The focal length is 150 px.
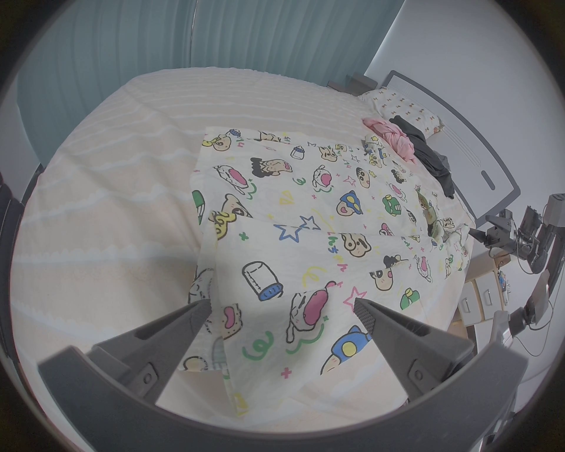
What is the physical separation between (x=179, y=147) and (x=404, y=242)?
0.359 m

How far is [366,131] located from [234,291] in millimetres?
671

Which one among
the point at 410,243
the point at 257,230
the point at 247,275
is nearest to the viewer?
the point at 247,275

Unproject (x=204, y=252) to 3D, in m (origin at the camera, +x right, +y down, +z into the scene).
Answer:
(-0.060, 0.020, 0.109)

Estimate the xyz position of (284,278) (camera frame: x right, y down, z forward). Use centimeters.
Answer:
(0.2, 4.0, 11.5)

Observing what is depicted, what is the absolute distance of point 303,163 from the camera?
0.232m

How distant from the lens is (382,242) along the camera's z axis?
6.64 inches

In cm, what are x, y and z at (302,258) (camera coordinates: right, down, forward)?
(1.8, 2.8, 12.9)

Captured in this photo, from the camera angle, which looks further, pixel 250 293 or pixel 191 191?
pixel 191 191

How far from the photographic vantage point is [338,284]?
13.0 centimetres

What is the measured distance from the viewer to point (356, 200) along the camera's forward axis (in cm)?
22.2

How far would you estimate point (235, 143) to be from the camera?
0.211 metres

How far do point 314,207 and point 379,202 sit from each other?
147 millimetres

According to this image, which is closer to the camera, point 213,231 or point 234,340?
point 234,340

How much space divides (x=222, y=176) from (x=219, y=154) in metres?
0.046

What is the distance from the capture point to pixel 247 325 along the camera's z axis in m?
0.087

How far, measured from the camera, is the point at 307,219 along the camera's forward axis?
6.94 inches

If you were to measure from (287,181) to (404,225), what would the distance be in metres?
0.227

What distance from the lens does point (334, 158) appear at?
264mm

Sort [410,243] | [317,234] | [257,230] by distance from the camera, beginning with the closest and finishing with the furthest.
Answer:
1. [257,230]
2. [317,234]
3. [410,243]

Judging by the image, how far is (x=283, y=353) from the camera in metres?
0.083

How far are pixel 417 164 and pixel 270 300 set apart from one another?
2.695 ft

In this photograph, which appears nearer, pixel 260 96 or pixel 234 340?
pixel 234 340
